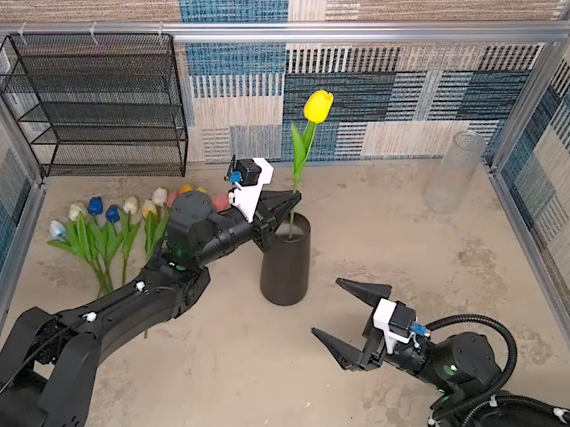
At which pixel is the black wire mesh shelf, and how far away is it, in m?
(87, 111), 1.139 m
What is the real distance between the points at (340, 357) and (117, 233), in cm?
60.1
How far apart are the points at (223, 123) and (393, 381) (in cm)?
69.5
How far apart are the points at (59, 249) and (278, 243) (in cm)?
51.8
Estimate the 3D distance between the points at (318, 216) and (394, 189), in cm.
21.2
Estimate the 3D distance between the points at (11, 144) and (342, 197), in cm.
81.2
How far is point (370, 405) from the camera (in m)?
0.86
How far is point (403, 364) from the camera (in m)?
0.68
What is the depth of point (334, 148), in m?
1.26
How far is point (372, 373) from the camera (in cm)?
88.8
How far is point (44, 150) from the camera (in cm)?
122.4
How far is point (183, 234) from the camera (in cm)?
63.5
